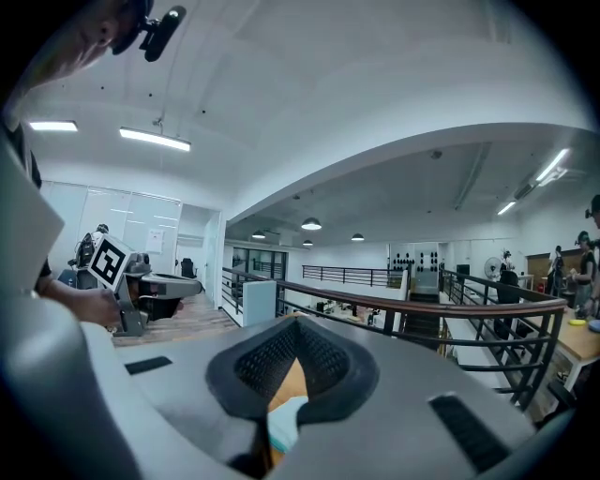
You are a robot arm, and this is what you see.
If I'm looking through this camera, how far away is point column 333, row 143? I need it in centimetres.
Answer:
120.4 centimetres.
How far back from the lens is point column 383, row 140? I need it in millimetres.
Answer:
860 millimetres.
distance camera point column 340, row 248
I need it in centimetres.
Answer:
698.0 centimetres.
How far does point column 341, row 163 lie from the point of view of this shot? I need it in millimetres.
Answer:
1159 millimetres.
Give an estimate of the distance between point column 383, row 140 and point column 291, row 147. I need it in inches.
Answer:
48.8 inches.
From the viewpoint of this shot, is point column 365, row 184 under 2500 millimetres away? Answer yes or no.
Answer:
No.
